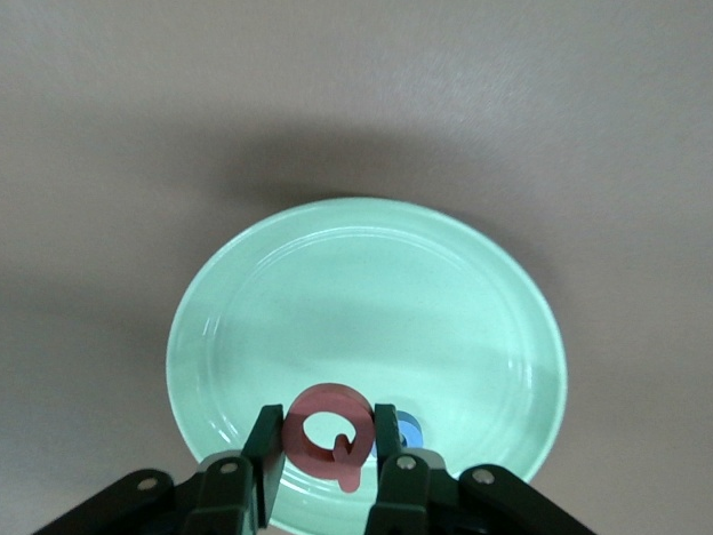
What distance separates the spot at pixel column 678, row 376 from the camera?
23.1 cm.

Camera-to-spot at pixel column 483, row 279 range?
21.8 cm.

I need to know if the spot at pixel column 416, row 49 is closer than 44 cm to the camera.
Yes.

